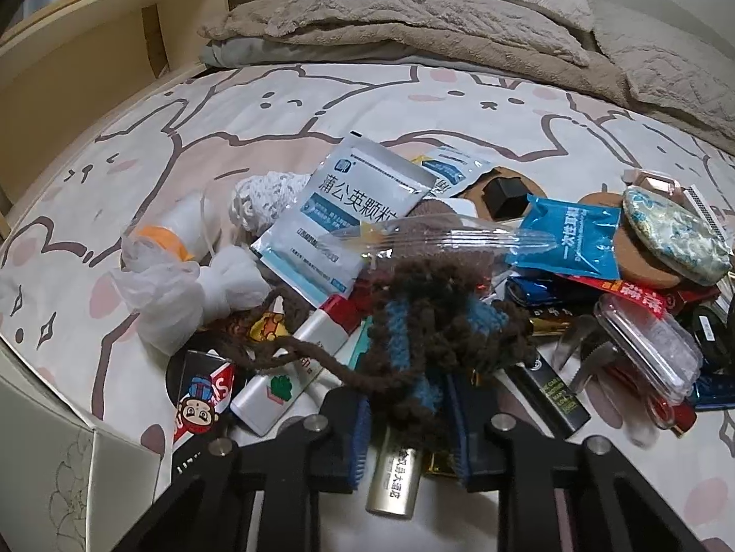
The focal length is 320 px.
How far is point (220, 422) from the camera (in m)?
0.11
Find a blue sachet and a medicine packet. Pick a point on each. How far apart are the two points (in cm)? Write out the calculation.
Blue sachet: at (582, 229), depth ≈ 16.4 cm
Medicine packet: at (362, 183), depth ≈ 17.6 cm
Offset in the image plane ≈ 13.2 cm
Depth offset = 17.6 - 16.4 = 1.2 cm
Straight-line distance = √(offset in the image plane² + depth offset²) = √(13.2² + 1.2²) = 13.3 cm
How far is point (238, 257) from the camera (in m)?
0.15
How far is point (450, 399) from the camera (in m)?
0.09
